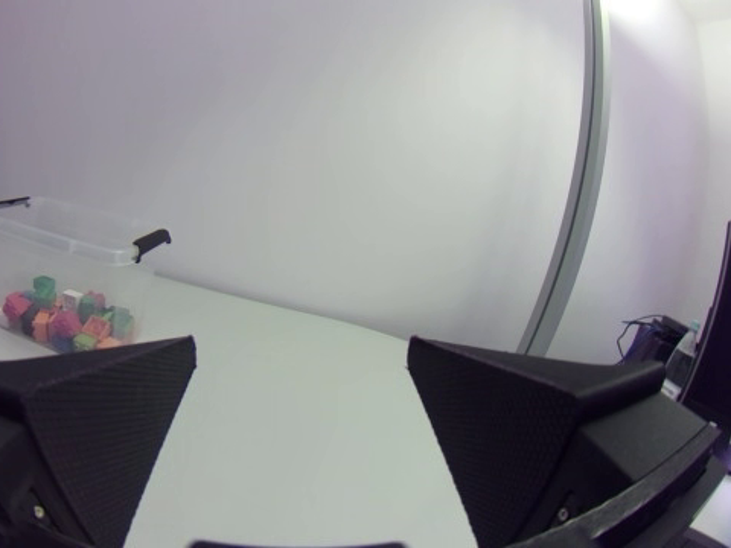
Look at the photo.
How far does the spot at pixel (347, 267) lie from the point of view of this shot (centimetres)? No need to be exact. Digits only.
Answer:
81
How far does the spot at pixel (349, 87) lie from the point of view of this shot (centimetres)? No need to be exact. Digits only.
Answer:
70
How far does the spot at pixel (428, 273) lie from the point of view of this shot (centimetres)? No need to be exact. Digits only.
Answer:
85
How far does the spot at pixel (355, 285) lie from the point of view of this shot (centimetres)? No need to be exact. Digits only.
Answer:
82
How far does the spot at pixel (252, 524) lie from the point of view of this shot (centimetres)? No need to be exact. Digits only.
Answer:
24
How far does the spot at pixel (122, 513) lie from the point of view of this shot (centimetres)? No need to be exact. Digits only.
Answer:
5
